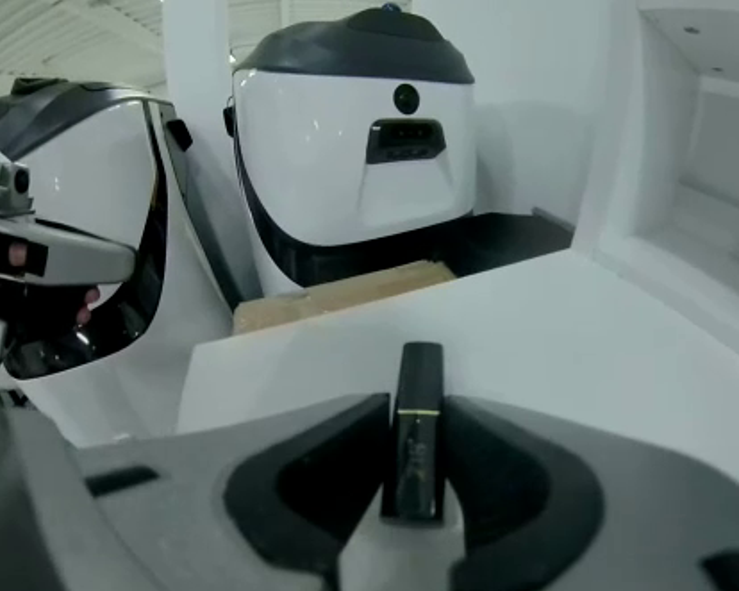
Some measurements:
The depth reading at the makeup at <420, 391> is 108 millimetres.
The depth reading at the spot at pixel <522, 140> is 515 millimetres.
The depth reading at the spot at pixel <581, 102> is 338 millimetres.
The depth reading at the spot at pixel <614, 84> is 133 millimetres.
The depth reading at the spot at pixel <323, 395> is 146 millimetres.
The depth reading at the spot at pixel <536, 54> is 377 millimetres.
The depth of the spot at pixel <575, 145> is 389 millimetres.
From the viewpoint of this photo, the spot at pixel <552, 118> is 415 millimetres away.
